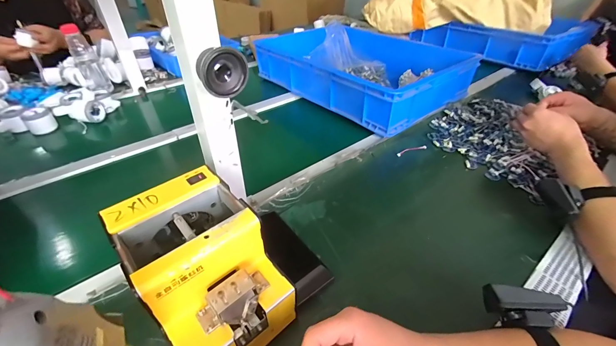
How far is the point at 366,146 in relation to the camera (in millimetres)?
652

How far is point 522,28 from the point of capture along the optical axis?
1.074 meters

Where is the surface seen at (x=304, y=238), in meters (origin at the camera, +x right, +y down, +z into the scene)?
(-0.006, 0.106, 0.451)

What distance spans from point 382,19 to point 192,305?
1.261 metres

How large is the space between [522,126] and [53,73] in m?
1.343

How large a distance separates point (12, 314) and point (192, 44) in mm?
269

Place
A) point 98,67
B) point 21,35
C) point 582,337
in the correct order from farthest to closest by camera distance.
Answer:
point 21,35
point 98,67
point 582,337

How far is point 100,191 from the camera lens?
984 millimetres

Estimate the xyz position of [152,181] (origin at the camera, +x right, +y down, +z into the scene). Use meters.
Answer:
(-0.592, 0.034, 1.067)

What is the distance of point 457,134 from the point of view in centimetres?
69.4

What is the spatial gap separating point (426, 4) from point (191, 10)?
1139 mm

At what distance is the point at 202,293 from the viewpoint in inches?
11.30

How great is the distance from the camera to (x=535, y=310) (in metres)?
0.288

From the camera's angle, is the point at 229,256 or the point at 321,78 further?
the point at 321,78

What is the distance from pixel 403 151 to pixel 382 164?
0.066 m

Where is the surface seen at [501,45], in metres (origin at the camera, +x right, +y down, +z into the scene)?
(0.742, -0.490, 1.070)

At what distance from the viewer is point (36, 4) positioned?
1085mm

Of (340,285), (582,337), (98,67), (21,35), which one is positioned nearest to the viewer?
(582,337)

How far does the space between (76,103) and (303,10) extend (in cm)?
194.8

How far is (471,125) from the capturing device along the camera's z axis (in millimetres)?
709

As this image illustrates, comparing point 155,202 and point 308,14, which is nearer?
point 155,202

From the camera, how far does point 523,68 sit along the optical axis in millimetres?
1038

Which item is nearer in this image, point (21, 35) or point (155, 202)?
point (155, 202)
